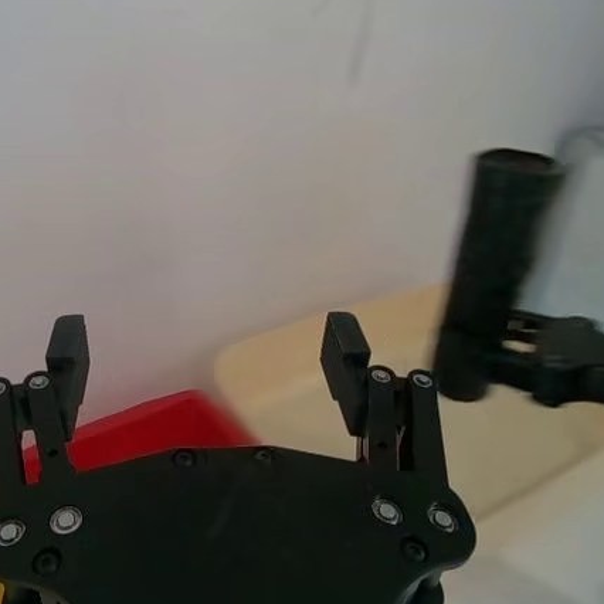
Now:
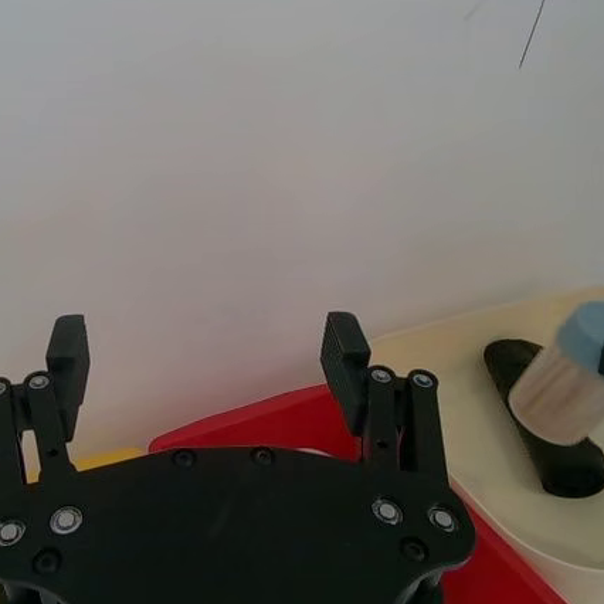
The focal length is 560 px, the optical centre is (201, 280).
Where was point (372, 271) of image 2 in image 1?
[172, 291]
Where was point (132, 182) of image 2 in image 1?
out of view
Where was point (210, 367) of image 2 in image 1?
hidden
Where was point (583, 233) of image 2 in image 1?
[369, 248]
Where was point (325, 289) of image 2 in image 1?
[125, 311]
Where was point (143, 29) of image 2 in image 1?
out of view
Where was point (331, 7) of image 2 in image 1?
[97, 37]
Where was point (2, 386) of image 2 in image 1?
on the gripper
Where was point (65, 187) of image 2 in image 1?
out of view
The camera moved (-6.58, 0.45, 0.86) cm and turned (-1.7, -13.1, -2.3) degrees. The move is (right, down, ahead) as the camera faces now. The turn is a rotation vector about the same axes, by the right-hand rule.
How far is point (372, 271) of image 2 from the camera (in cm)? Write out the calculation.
Same point in image 1: (172, 291)
Lens distortion: small
With the camera's turn undone = (172, 291) rotated by (1.7, 13.1, 2.3) degrees = (301, 276)
Disparity in x = 301 - 372 = -71 px
Pixels from centre = 301 - 201 = 100 px
Depth = (focal length * move right - pixels from centre * move ahead) / disparity = (560 * (-6.58) - 100 * 0.86) / (-71) = (-3684.8 - 86) / (-71) = -3770.8 / (-71) = 53.1 cm
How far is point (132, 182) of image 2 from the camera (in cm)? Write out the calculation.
Same point in image 1: out of view, so can't triangulate
Depth ~ 39.6 cm
